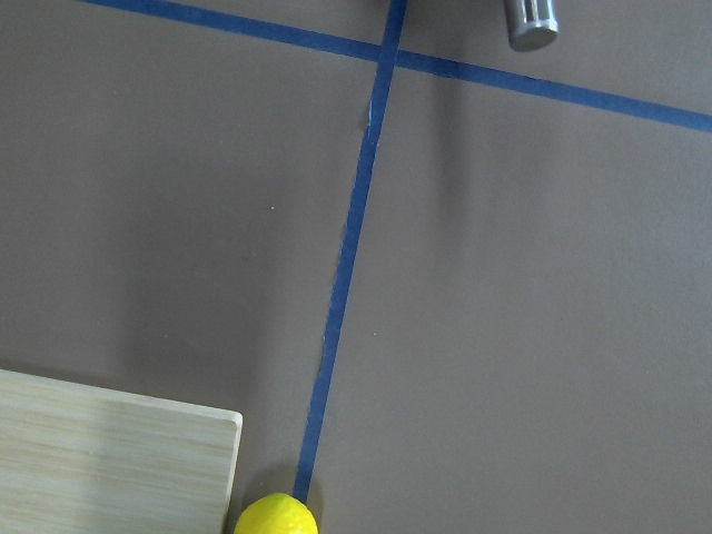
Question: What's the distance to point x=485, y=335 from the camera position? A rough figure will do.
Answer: 33 centimeters

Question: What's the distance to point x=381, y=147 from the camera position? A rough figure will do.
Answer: 32 centimeters

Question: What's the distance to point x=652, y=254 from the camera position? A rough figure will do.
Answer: 33 centimeters

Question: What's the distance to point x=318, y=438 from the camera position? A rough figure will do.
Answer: 33 centimeters

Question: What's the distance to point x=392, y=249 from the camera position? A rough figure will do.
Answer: 33 centimeters

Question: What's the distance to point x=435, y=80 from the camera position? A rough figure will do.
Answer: 32 centimeters

